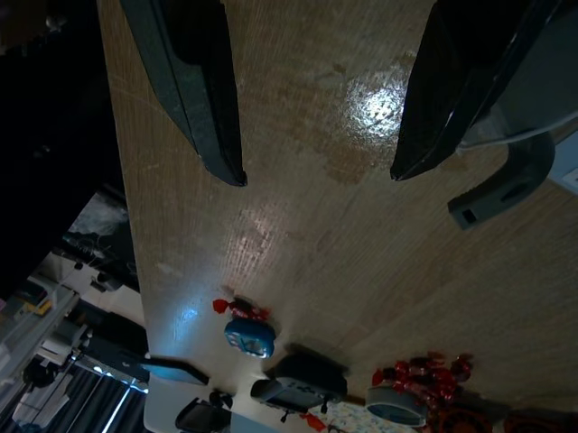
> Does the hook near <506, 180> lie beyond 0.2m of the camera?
no
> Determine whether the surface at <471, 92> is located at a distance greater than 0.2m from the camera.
no
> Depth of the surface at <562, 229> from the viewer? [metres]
Roughly 0.194m from the viewpoint.
